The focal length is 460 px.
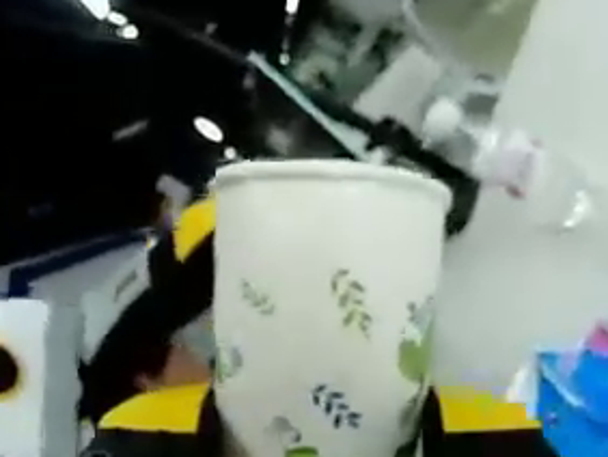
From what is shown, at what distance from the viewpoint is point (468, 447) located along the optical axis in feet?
0.265

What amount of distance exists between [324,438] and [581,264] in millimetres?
354

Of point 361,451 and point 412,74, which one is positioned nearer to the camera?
point 361,451

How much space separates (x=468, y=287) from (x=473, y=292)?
0.057ft

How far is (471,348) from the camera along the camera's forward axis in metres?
0.465

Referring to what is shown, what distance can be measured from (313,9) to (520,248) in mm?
4714

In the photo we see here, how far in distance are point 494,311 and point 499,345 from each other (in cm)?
5.0

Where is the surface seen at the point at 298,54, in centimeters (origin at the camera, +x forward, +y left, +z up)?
(479.9, 6.1, 191.3)

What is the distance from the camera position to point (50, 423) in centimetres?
15.6

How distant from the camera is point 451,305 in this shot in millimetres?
555

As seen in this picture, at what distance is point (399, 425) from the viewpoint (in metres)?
0.096

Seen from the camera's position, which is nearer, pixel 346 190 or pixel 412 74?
pixel 346 190

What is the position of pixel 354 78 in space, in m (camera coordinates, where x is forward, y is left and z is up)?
(4.650, -0.540, 1.586)

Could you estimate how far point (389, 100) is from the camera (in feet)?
7.180

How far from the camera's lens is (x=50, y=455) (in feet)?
0.498

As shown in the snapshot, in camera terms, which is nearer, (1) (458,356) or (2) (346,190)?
(2) (346,190)

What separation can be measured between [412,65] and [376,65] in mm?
2701

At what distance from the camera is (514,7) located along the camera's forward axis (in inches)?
122.18

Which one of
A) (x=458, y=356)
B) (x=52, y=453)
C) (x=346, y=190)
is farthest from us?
(x=458, y=356)

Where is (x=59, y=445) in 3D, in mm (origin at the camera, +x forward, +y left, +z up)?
(156, 102, -93)

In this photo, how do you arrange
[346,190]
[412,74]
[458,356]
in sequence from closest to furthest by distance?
[346,190] < [458,356] < [412,74]

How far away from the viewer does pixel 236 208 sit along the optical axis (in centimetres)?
9.7

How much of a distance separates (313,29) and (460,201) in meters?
4.531
